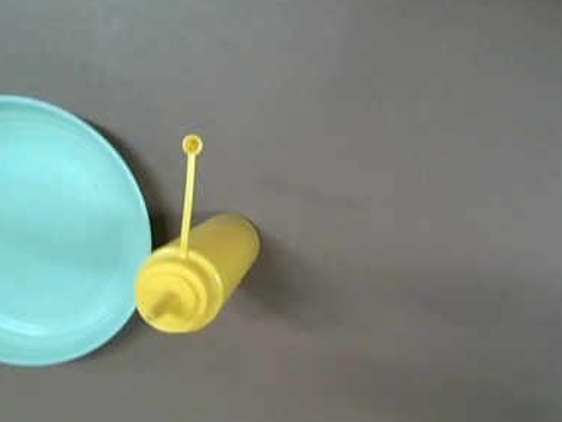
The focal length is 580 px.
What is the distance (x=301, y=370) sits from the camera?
45.2cm

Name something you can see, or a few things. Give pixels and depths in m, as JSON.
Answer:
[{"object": "bottle", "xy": [199, 273], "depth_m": 0.302}]

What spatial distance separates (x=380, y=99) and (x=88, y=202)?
0.756 feet

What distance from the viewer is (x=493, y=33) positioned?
0.406 metres

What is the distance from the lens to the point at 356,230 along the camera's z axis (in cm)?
43.3

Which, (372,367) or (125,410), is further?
(125,410)

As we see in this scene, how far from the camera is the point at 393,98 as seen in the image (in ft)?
1.374

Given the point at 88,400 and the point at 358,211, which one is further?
the point at 88,400

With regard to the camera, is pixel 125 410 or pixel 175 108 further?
pixel 125 410

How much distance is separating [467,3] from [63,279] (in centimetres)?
36.4

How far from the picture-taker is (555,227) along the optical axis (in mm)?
416

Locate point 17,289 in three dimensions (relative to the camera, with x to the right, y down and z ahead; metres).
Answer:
(-0.203, 0.062, 0.462)

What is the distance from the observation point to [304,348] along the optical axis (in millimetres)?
449

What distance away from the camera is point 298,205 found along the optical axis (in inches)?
17.14

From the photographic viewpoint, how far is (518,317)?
428 millimetres

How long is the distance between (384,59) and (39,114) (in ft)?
0.817

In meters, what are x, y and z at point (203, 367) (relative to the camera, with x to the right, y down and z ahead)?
(-0.061, 0.127, 0.461)

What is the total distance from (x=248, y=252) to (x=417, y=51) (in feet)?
0.616
